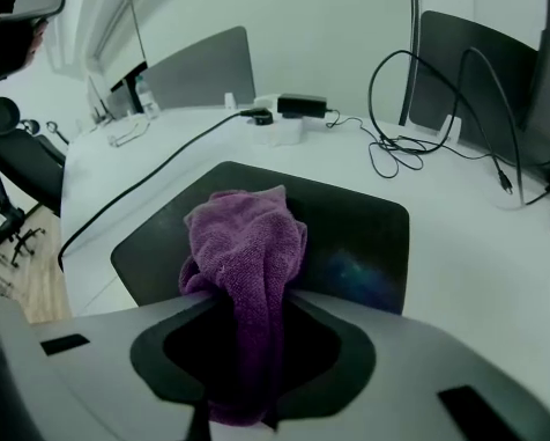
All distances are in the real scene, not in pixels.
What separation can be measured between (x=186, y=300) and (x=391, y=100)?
2.466 feet

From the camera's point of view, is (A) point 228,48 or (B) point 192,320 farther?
(A) point 228,48

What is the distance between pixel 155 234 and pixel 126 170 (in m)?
0.263

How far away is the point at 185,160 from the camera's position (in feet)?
0.945

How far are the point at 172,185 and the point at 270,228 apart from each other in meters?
0.205

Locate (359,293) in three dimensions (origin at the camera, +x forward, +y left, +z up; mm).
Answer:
(119, -61, -53)

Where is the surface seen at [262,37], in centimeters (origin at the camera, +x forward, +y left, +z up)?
(50.1, 3.0, 75.3)

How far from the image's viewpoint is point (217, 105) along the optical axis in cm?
55.3

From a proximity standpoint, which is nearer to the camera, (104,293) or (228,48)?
(104,293)

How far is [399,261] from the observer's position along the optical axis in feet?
0.432

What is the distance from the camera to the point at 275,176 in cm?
22.0

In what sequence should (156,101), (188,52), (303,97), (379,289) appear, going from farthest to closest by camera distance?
(156,101)
(188,52)
(303,97)
(379,289)

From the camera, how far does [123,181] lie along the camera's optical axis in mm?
265

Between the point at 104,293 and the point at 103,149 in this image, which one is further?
the point at 103,149

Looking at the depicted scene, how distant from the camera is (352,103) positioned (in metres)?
0.554

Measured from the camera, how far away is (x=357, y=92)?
513 millimetres

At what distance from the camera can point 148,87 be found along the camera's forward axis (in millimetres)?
556

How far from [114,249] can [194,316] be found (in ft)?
0.556

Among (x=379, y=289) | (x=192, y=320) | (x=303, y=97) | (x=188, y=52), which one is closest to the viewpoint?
(x=192, y=320)

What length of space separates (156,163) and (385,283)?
40.2 centimetres

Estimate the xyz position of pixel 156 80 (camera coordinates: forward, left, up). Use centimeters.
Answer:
(59.4, 58.7, 69.6)

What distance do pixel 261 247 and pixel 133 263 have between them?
0.140 m

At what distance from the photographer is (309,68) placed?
0.532 m
